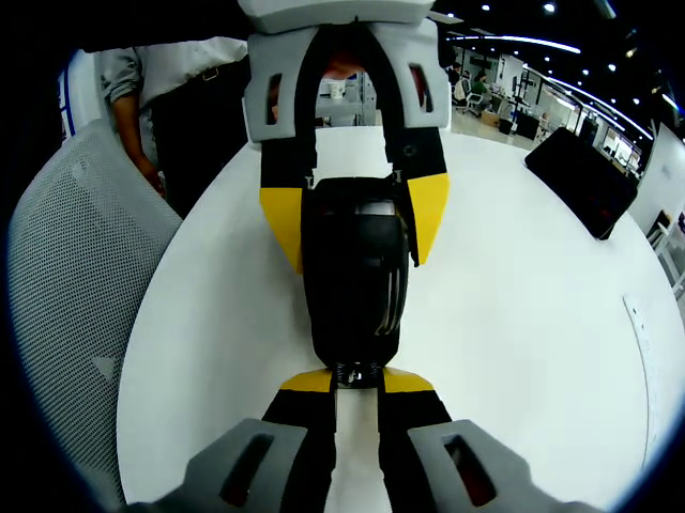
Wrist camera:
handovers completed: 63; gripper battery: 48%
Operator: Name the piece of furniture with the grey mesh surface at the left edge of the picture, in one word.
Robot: chair
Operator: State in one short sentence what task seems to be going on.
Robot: Two grippers are holding a black object together above a white table.
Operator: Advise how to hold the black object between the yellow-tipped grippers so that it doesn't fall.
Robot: grip it firmly from both sides
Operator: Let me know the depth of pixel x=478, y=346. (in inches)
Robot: The camera is 5.1 inches from pixel x=478, y=346.
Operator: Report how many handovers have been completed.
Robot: 63 handovers
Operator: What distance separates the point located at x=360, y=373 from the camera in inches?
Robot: About 4.2 inches.
